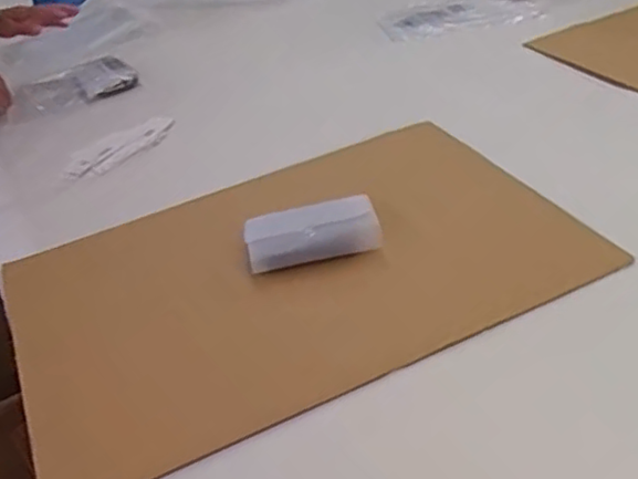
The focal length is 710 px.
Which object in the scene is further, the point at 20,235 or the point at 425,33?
the point at 425,33

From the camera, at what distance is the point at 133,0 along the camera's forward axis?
152.3 centimetres

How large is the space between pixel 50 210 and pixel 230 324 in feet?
1.17

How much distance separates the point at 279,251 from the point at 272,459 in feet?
0.75

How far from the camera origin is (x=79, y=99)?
110.4 centimetres

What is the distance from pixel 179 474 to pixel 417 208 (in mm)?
350

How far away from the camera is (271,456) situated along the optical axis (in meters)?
0.57

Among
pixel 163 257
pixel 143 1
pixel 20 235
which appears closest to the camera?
pixel 163 257

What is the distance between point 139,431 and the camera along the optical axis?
0.71 metres

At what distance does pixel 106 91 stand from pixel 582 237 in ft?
2.50

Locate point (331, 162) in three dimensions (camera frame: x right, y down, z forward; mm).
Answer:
(15, -96, 874)

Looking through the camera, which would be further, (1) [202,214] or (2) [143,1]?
(2) [143,1]

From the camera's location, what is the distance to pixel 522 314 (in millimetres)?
647

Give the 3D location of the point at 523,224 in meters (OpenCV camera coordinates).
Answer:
(0.201, -0.015, 0.694)

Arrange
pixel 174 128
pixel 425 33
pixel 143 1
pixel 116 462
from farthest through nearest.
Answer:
pixel 143 1 > pixel 425 33 > pixel 174 128 > pixel 116 462

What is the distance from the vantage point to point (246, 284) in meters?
0.72

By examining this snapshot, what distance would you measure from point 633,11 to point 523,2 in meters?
0.19

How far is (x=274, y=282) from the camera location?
725mm

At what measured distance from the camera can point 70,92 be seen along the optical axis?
3.639 feet

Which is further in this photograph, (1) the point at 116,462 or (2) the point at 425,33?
(2) the point at 425,33

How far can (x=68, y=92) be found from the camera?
1.11m

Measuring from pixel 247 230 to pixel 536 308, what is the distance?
0.30m

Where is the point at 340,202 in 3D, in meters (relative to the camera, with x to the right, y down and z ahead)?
(0.023, -0.039, 0.760)
